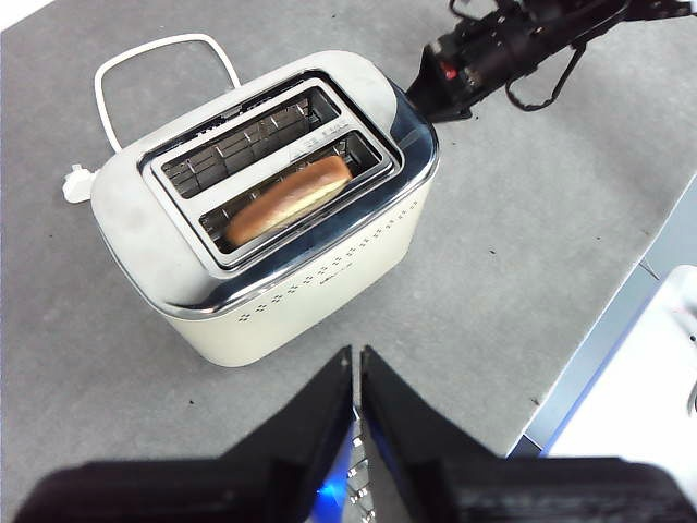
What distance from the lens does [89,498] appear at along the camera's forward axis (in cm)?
5.2

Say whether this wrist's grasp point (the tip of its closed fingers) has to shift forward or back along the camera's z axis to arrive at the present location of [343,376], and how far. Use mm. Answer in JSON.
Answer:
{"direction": "back", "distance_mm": 24}

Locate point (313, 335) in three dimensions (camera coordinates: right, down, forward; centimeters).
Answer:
(-4.4, 7.4, 49.9)

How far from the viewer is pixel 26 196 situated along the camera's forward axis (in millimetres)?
538

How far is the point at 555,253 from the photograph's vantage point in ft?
1.826

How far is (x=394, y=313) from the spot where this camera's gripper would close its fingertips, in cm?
38.5

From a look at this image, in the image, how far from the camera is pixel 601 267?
0.554 metres

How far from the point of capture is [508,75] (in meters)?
0.450

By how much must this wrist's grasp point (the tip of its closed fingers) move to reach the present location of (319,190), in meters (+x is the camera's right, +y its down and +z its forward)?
(-0.026, -0.077, 0.209)

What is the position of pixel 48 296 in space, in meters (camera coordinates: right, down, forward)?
(-0.307, 0.035, 0.495)

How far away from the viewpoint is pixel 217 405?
1.524 feet

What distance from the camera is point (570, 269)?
0.550 metres

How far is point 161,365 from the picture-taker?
0.475 meters

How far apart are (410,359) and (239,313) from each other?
0.712 ft

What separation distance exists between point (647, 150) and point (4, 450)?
76.5 centimetres

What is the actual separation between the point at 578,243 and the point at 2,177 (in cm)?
64.6

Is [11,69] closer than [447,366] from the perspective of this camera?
No

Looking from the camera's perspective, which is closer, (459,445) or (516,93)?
(459,445)

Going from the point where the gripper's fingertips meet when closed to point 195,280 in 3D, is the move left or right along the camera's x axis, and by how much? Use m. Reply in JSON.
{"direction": "left", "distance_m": 0.105}

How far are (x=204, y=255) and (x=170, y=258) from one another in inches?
0.85

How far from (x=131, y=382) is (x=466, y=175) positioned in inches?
16.65

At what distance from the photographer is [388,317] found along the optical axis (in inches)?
20.18

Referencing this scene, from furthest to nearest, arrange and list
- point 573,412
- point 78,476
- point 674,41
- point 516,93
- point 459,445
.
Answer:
point 674,41 → point 516,93 → point 573,412 → point 459,445 → point 78,476

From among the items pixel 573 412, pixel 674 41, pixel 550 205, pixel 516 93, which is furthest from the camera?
pixel 674 41

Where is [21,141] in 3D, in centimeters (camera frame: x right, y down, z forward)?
(-38.2, -13.8, 56.5)

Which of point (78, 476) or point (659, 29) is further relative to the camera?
point (659, 29)

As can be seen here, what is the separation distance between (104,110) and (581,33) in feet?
1.678
